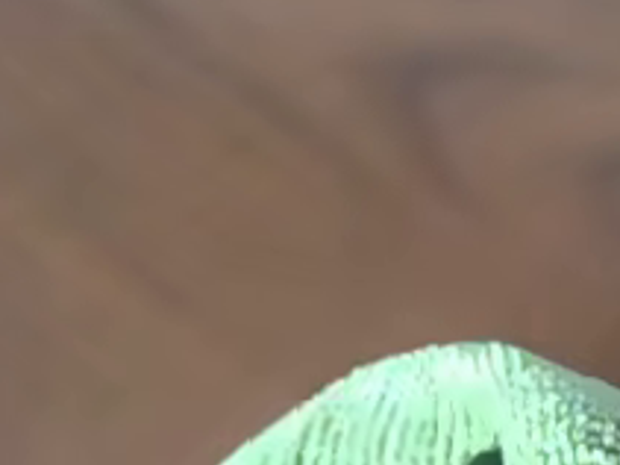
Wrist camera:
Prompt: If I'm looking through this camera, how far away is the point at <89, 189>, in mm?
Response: 361

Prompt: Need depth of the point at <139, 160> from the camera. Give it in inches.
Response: 14.2

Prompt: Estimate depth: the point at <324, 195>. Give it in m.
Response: 0.320

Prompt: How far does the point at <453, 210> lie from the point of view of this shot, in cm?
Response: 29.7

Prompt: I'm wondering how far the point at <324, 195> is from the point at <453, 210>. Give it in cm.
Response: 4.6

